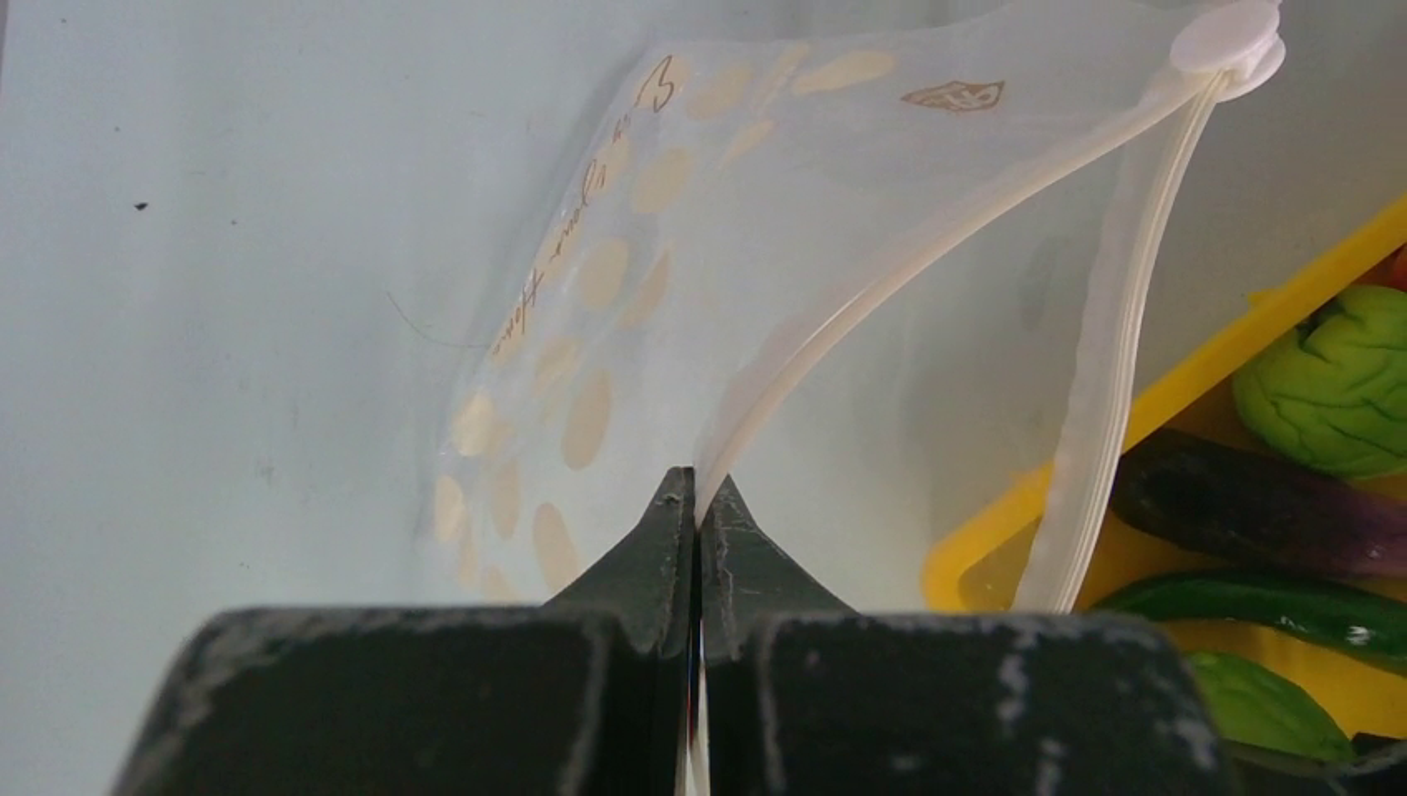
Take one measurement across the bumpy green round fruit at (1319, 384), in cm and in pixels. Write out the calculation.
Actual size ≈ 5.8 cm
Edges: (1319, 310), (1319, 470)
Apparent size = 470 − 310 = 160 px
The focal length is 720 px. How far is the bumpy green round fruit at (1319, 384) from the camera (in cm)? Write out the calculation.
Depth = focal length × actual size ÷ apparent size = 720 × 5.8 ÷ 160 = 26.1 cm
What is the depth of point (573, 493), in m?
0.325
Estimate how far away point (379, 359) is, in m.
0.347
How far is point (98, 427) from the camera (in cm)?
36.1
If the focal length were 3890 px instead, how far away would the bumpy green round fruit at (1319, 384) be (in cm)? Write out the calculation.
Depth = focal length × actual size ÷ apparent size = 3890 × 5.8 ÷ 160 = 141.0 cm
